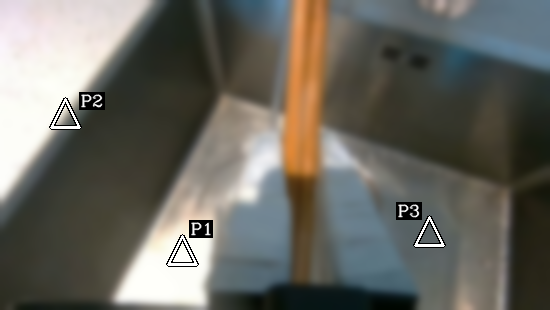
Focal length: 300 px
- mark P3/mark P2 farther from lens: mark P3
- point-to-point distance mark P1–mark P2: 24.5cm
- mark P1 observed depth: 40.5cm
